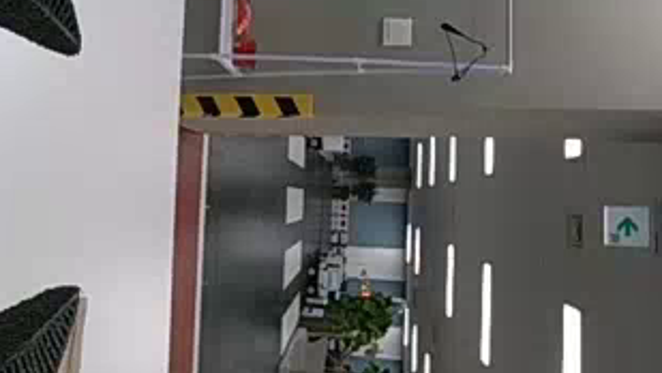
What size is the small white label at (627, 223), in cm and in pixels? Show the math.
Actual size ≈ 22.0 cm
Edge pixels: (627, 206), (627, 245)
Apparent size = 245 − 206 = 39 px
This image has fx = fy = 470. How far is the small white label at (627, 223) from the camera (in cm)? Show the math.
Depth = focal length × actual size ÷ apparent size = 470 × 22.0 ÷ 39 = 265.1 cm
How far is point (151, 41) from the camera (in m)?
0.473
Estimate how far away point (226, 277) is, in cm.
371.2
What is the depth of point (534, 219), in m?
4.506
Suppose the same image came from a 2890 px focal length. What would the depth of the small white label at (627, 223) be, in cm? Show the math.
Depth = focal length × actual size ÷ apparent size = 2890 × 22.0 ÷ 39 = 1630.3 cm
